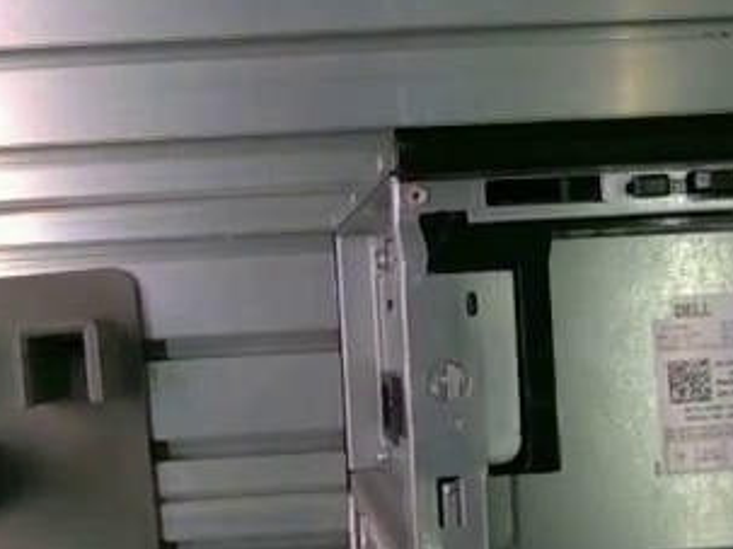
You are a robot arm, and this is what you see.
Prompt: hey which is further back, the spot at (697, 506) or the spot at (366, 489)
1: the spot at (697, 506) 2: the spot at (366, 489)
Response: 2

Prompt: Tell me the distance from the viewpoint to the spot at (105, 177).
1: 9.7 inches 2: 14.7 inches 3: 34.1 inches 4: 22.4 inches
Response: 2

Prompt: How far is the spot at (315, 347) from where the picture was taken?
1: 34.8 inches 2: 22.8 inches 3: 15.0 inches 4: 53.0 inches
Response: 3

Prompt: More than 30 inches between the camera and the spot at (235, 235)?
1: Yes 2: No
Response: 2

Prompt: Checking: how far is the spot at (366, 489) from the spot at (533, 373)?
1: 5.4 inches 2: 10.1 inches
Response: 1

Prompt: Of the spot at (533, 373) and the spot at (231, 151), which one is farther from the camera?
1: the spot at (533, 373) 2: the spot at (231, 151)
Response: 2

